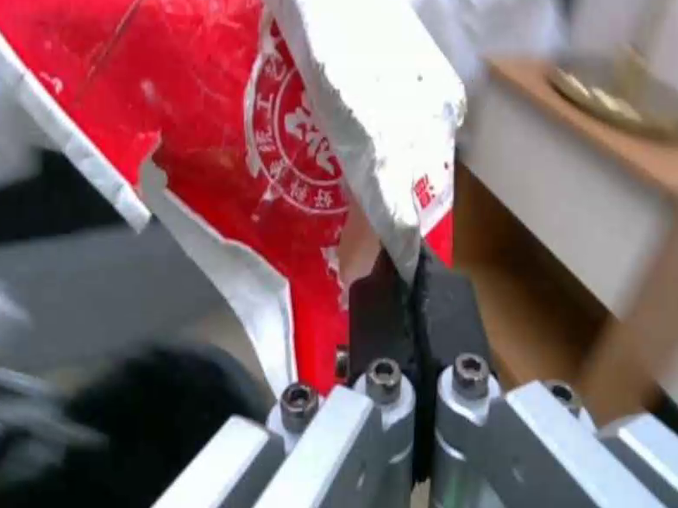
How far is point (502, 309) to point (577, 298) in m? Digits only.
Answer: 0.207
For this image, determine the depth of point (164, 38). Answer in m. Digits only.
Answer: 0.141
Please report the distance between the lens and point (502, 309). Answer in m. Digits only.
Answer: 0.920
